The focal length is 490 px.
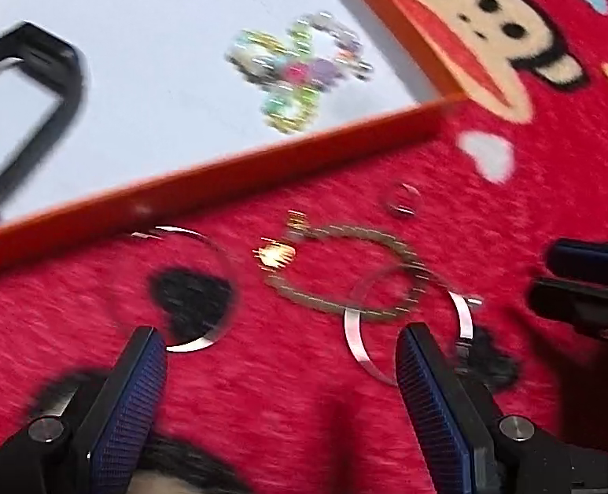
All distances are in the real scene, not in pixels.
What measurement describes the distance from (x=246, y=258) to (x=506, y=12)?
0.257 meters

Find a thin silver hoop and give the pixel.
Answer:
(193,290)

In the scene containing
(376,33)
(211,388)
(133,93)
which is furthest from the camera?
(376,33)

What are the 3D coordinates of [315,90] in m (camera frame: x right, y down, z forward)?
(0.006, -0.074, 0.221)

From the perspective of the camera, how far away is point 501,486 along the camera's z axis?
0.069 m

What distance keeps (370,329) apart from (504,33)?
0.226m

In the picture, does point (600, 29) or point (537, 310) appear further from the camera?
point (600, 29)

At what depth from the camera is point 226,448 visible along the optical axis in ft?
0.491

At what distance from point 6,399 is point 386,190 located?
0.575 feet

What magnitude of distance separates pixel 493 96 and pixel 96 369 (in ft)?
0.796

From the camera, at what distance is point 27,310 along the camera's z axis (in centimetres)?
15.5

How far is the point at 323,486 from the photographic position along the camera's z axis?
5.89 inches

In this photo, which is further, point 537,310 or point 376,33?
point 376,33

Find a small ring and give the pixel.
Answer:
(402, 200)

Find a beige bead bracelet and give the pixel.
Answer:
[347, 270]

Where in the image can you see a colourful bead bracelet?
(300,70)

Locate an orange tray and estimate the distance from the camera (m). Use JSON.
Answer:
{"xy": [123, 204], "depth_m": 0.158}

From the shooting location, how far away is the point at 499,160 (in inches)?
9.11

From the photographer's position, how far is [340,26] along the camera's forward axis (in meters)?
0.247

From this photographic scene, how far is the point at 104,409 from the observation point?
0.084m

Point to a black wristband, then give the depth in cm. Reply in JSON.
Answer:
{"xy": [9, 125], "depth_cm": 18.3}

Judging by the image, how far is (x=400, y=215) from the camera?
206 millimetres

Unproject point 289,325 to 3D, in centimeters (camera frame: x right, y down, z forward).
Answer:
(-0.5, 2.9, 17.6)
